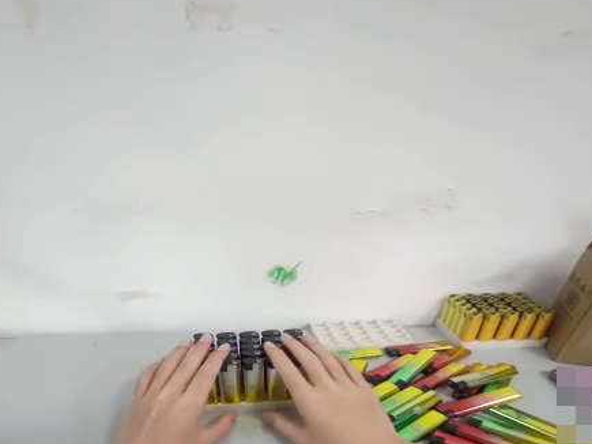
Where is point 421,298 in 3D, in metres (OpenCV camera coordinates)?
(0.169, 0.137, 0.592)

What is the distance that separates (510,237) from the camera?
0.57 m

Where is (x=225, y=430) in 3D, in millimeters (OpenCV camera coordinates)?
(-61, 242, 337)

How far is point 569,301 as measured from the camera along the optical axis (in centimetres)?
53.4

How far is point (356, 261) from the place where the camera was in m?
0.56

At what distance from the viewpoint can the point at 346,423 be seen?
0.31 meters

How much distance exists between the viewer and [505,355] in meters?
0.52

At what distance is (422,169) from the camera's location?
520 mm

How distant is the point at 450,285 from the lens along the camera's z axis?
58.6 cm

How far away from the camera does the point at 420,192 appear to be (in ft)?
1.75

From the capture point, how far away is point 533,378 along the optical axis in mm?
466

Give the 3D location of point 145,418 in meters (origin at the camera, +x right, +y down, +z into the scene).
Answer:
(-0.118, 0.199, 0.292)
